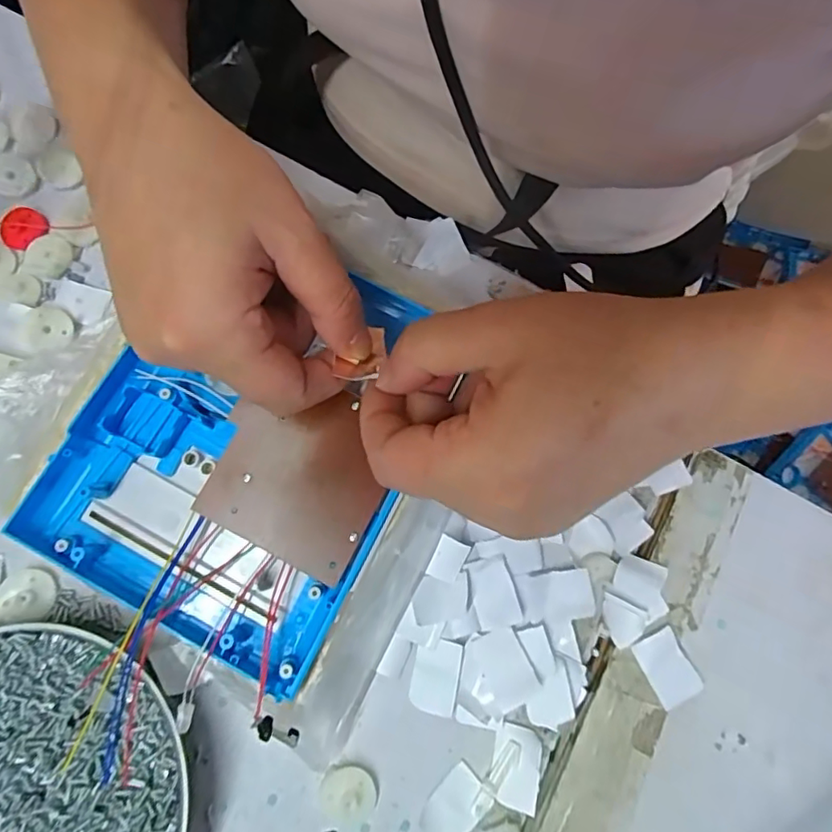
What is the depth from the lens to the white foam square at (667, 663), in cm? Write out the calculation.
Edge pixels: (647, 635), (685, 702)
True size across the view ~ 3.3 cm
Size in the image = sqrt((685 - 647)**2 + (702 - 635)**2) = 77 px
Focal length ~ 560 px
Depth = focal length * true size / size in the image = 560 * 3.3 / 77 = 24.0 cm
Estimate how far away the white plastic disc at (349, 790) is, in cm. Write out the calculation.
Edge pixels: (349, 763), (349, 825)
True size across the view ~ 2.6 cm
Size in the image = 825 - 763 = 62 px
Depth = focal length * true size / size in the image = 560 * 2.6 / 62 = 23.5 cm
